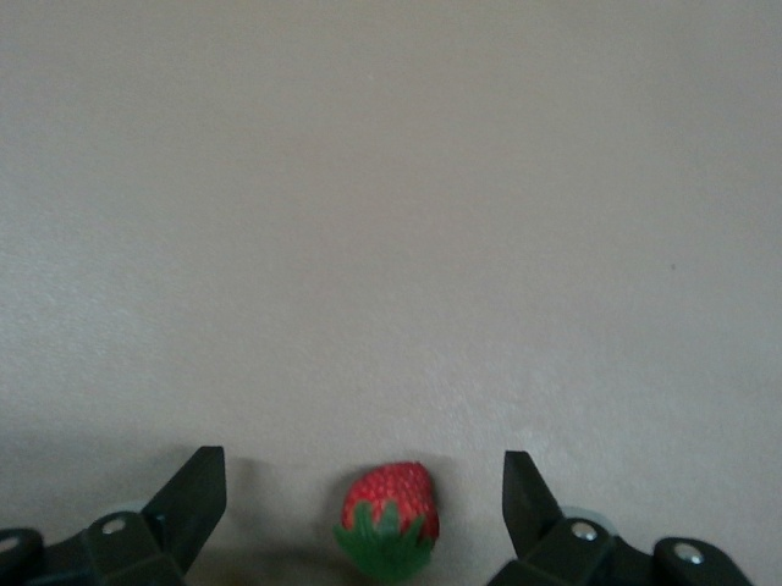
**How close are the fingertips to the small red strawberry, distance-wise (millimeters)?**
23 millimeters

